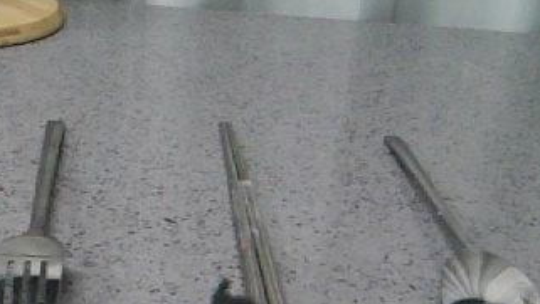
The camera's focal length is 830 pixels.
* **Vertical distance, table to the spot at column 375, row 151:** 0.0 centimetres
